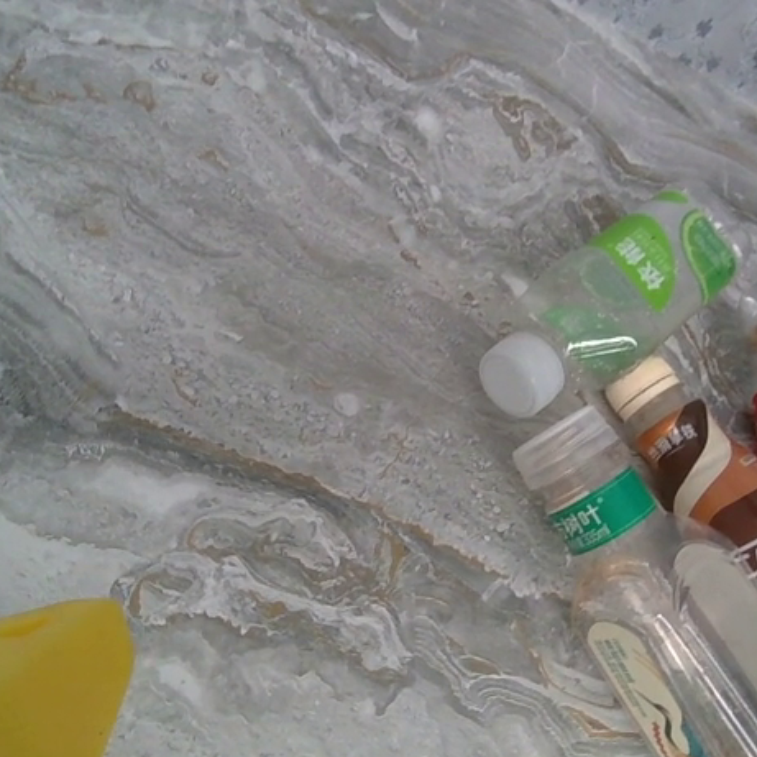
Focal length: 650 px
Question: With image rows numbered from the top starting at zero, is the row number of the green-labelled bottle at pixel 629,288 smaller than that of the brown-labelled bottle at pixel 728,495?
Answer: Yes

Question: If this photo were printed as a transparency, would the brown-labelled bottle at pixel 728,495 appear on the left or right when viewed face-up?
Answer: Right

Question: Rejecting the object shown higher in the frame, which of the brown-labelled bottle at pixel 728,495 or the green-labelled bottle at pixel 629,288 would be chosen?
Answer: The brown-labelled bottle

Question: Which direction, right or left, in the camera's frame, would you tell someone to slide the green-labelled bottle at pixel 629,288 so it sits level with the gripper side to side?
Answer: Left

